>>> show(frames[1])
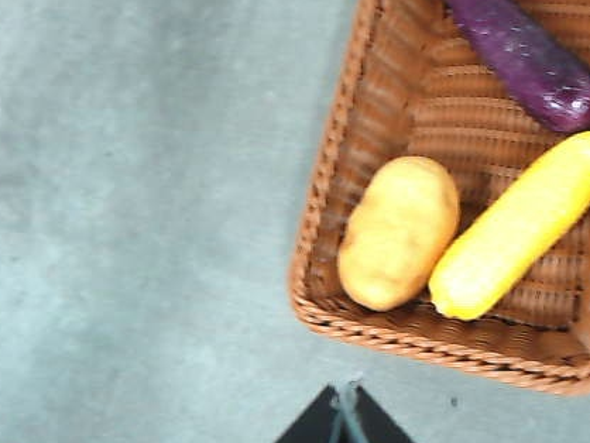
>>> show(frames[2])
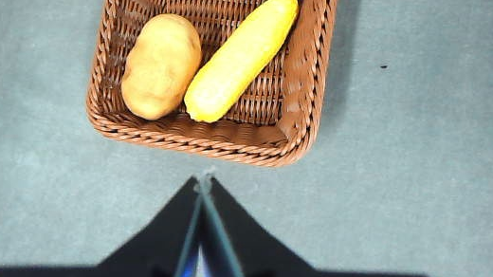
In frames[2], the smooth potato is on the left.
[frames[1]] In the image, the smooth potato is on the right.
